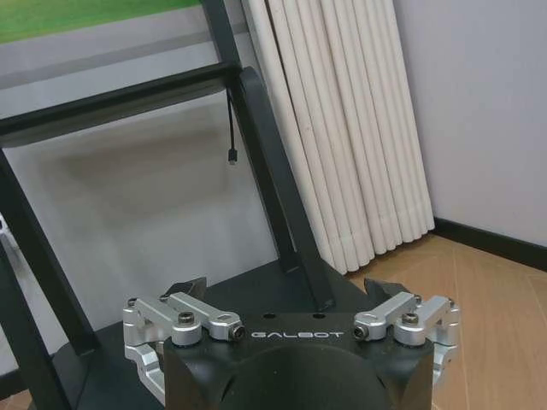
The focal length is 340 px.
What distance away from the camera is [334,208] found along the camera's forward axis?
861 millimetres

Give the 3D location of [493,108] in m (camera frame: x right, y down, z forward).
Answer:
(0.488, -0.217, 0.720)

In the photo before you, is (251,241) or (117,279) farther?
(251,241)

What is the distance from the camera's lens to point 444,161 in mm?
892

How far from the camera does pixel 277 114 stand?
0.791 meters

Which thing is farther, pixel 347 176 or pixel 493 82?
pixel 347 176

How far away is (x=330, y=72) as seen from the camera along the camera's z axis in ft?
2.639

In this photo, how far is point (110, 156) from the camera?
0.816 meters

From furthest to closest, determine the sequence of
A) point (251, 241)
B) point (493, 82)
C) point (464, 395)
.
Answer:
point (251, 241) > point (493, 82) > point (464, 395)

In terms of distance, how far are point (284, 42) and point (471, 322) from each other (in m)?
0.711

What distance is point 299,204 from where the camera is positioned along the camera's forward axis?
65.8 centimetres

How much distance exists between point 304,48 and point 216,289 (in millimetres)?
642

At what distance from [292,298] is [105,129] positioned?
0.596 meters

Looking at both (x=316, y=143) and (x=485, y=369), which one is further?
(x=316, y=143)

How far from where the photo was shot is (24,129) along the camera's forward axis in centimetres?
51.2

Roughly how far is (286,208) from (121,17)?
0.592m

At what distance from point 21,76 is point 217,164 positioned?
0.472 meters

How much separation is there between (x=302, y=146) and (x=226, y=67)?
299 mm

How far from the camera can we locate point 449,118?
0.829 metres

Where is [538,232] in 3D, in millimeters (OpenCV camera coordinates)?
(595, 55, 732)

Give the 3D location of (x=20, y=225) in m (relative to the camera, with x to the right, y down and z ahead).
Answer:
(-0.503, 0.036, 0.671)

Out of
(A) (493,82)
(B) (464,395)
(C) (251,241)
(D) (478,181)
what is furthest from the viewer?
(C) (251,241)

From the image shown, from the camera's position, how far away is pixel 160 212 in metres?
0.880
